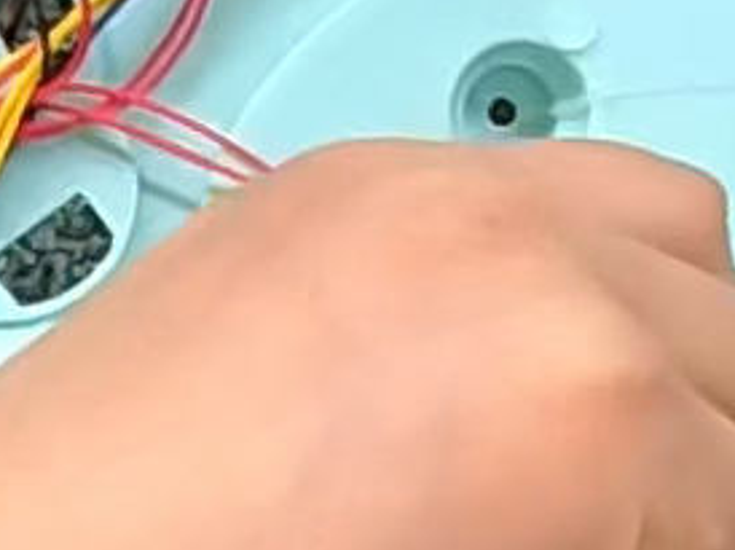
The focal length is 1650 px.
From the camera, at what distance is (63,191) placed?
24.2 cm

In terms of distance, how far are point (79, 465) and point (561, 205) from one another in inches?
2.14

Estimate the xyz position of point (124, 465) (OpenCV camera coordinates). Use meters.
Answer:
(-0.023, 0.018, 0.159)

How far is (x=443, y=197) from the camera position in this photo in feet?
0.534

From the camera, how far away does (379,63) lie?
246mm

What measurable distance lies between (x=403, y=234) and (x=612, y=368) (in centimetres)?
2.5

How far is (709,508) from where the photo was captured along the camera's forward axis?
6.21 inches

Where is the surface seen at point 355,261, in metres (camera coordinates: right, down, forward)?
(-0.001, -0.001, 0.161)

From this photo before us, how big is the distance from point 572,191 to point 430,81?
7.6 centimetres

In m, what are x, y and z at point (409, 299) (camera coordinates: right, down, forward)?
(0.004, 0.002, 0.155)

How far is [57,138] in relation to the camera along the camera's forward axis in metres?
0.239

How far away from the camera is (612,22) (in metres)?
0.243

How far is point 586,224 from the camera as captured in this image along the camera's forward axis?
0.170 metres

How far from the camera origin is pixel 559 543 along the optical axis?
149 millimetres

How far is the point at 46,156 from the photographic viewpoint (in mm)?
239
